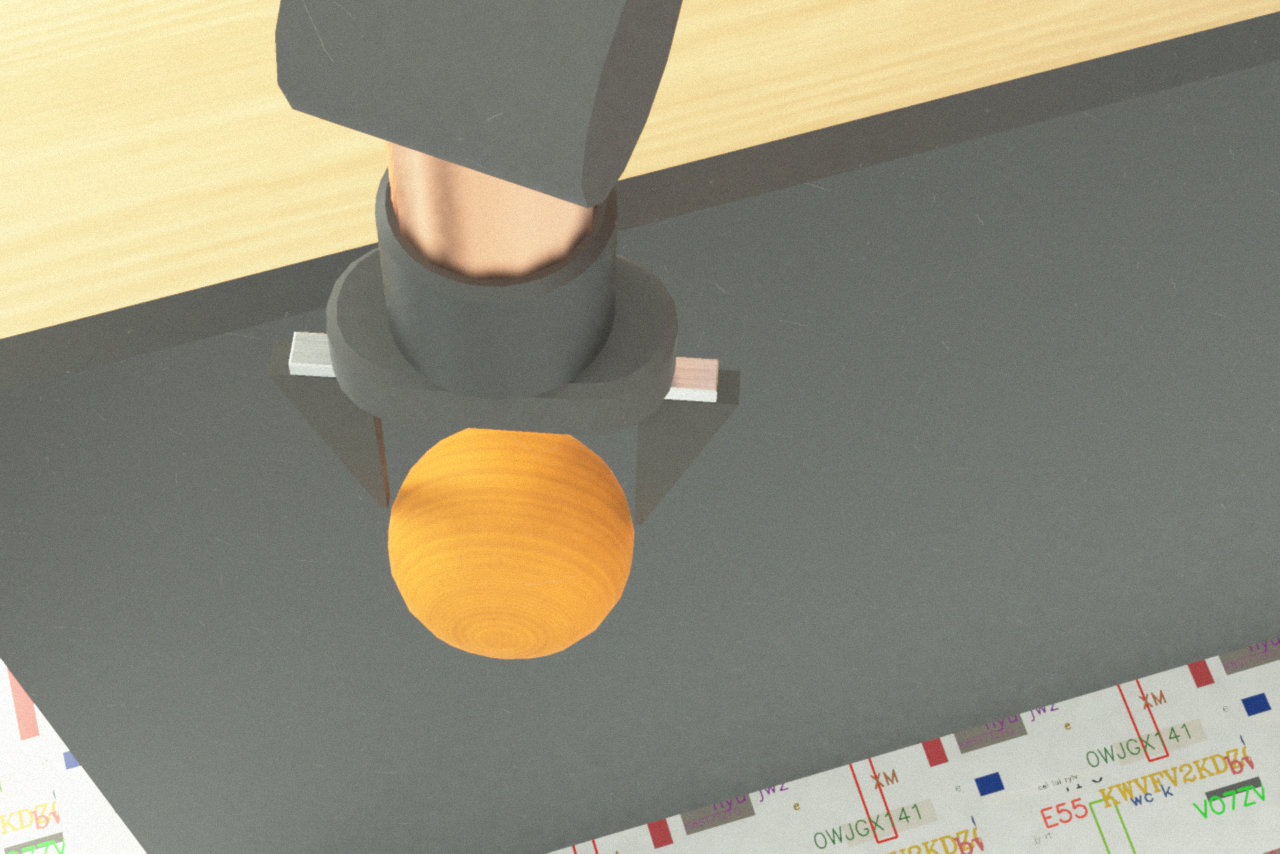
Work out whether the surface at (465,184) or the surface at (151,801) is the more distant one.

surface at (151,801)

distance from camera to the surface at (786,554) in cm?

113.3

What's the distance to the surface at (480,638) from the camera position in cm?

73.4

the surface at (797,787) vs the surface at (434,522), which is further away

surface at (797,787)

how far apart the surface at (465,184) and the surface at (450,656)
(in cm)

58.5

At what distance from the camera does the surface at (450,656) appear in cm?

112.0

